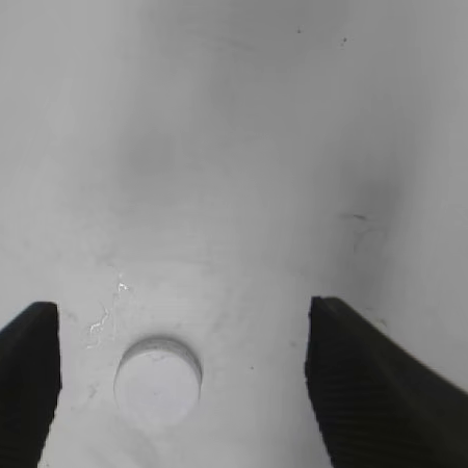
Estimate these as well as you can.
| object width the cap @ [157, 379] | 4.0 centimetres |
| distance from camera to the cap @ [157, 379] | 23.4 centimetres |
